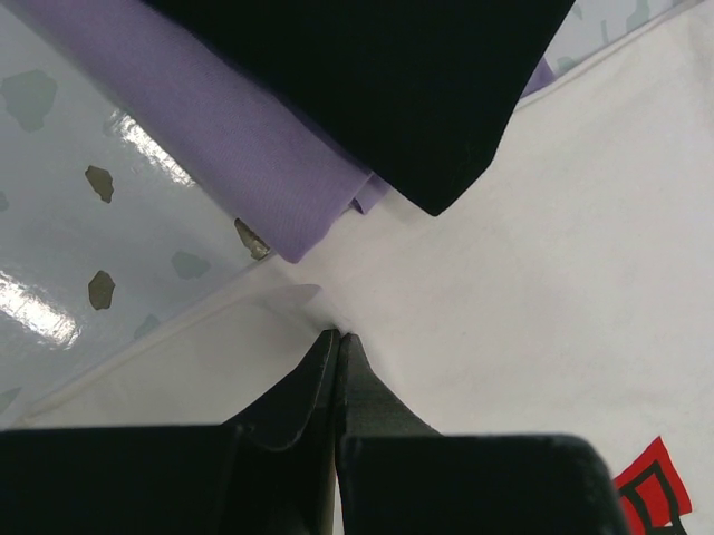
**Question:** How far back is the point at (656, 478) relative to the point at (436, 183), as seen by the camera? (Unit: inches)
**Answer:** approximately 4.8 inches

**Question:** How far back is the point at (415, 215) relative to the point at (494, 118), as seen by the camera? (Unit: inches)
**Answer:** approximately 1.7 inches

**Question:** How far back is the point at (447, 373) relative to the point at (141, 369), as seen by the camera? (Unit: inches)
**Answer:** approximately 1.8 inches

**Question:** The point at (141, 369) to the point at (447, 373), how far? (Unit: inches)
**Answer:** approximately 5.2 inches

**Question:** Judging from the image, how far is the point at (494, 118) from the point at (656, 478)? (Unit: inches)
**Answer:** approximately 10.2 inches

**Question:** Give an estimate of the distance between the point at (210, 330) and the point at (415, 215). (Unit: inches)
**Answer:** approximately 3.8 inches

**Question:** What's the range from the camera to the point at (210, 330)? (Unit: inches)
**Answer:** approximately 6.6 inches

